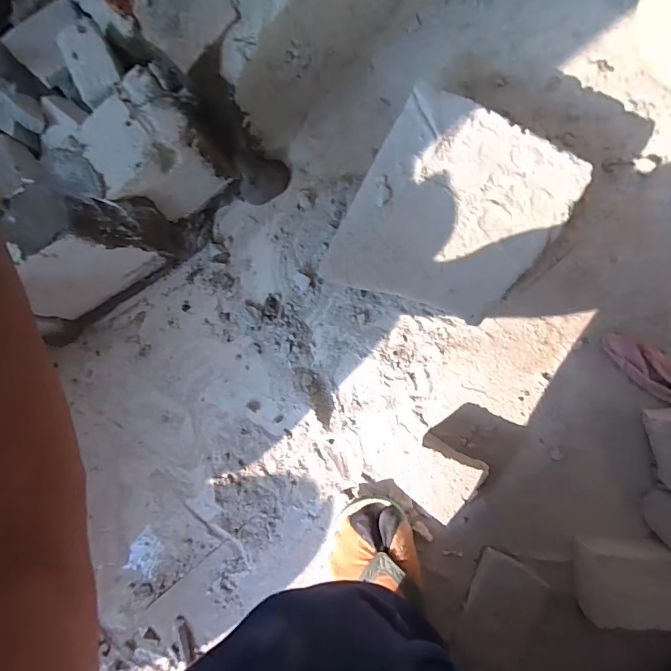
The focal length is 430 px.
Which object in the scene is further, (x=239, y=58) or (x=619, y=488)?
(x=619, y=488)

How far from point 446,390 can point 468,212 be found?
7.90 inches

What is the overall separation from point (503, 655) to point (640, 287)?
41.6cm

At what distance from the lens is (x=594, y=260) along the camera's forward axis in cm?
47.6

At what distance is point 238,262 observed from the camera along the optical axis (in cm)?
54.8

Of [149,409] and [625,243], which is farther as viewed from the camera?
[149,409]

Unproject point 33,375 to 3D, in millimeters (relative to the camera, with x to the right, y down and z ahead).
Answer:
(-209, 28, 298)

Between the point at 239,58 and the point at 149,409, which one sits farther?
the point at 149,409

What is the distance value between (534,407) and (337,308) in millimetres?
253

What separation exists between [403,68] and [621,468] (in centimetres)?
51.9

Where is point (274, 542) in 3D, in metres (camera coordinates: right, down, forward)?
(-0.075, 0.255, 0.532)

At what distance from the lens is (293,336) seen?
0.53m

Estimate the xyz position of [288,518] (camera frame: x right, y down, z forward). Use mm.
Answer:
(-58, 224, 530)

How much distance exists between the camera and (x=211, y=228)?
0.55 metres

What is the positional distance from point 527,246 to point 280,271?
283 millimetres

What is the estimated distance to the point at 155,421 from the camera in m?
0.56

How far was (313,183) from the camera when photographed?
533 mm

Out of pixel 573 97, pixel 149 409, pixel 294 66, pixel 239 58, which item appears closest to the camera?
pixel 239 58

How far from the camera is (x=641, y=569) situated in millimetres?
435

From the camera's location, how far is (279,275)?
54.1 centimetres

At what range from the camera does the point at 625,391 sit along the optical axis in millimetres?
469

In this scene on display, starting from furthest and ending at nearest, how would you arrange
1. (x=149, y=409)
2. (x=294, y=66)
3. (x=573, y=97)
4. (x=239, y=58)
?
(x=149, y=409), (x=573, y=97), (x=294, y=66), (x=239, y=58)

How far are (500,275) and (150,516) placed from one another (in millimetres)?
521
